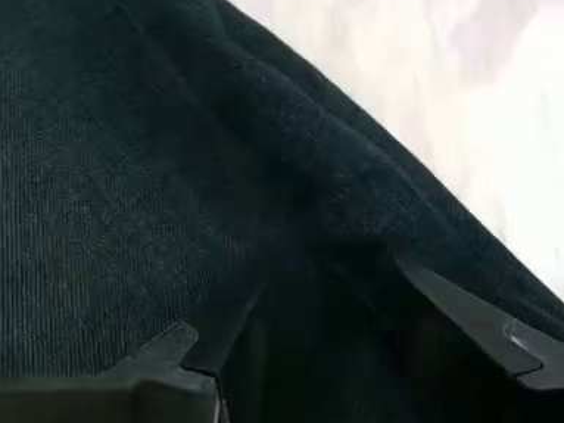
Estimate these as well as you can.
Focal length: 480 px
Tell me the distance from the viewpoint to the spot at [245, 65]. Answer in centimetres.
12.2 cm
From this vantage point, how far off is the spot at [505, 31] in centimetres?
18.8 cm
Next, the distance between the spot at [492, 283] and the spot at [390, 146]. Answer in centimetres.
4.1 cm
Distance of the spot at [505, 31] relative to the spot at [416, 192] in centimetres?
11.2 cm
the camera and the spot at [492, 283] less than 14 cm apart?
yes
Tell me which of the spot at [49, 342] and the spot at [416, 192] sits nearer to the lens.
the spot at [49, 342]
